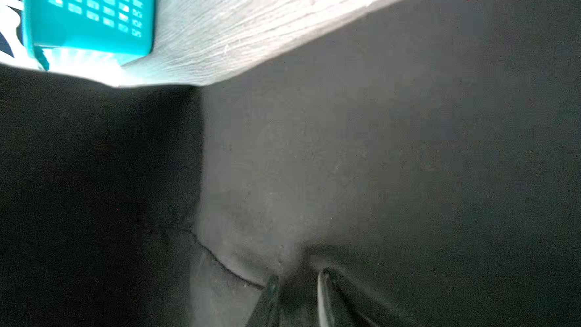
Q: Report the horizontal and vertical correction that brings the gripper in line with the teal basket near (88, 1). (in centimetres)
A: 21.6 left and 12.3 up
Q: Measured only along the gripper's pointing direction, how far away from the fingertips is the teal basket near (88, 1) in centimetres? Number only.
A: 21.3
